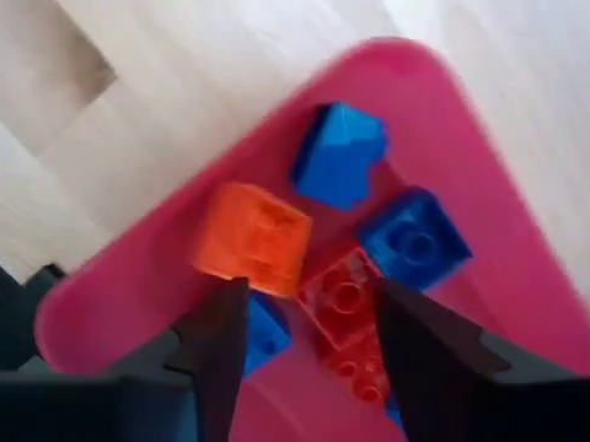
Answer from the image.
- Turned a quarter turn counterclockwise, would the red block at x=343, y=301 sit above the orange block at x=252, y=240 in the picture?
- Yes
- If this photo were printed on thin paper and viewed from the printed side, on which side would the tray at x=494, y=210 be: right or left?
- Right
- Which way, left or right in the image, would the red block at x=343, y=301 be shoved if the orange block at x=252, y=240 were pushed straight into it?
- Right
